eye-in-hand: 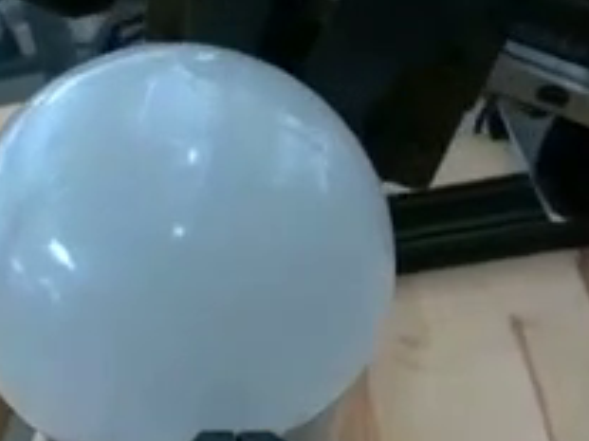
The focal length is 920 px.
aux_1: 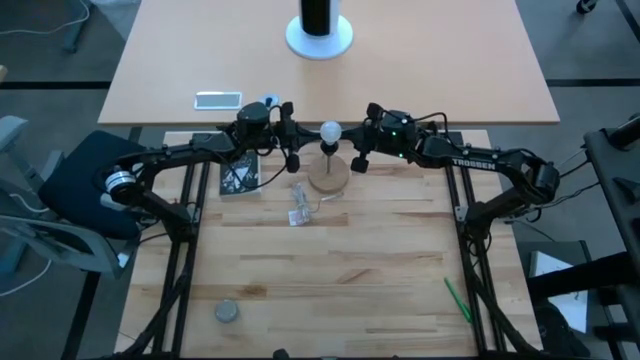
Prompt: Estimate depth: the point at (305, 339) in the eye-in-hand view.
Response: approx. 12.4 centimetres

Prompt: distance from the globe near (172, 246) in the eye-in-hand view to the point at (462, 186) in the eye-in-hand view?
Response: approx. 55.1 centimetres

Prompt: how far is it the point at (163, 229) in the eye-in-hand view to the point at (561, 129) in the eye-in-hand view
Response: approx. 12.6 centimetres

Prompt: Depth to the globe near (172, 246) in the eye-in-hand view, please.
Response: approx. 11.9 centimetres

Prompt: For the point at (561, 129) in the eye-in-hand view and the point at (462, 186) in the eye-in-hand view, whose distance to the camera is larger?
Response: the point at (462, 186) in the eye-in-hand view

